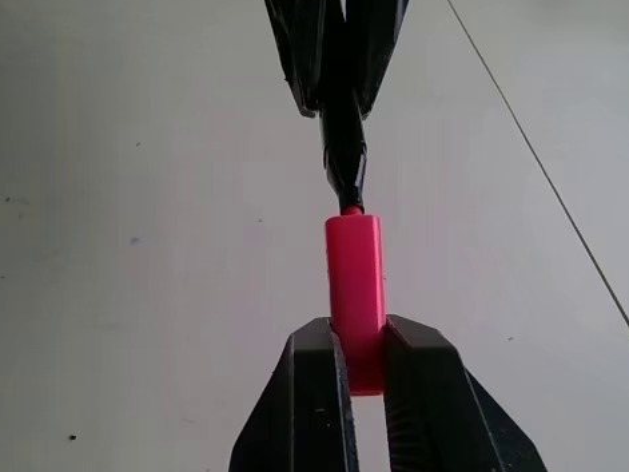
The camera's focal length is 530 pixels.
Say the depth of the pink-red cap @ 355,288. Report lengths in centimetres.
It's roughly 9.7 cm from the lens.
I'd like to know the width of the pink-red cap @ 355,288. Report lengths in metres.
The pink-red cap @ 355,288: about 0.010 m.
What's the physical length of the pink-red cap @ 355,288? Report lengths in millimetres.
Roughly 34 mm.
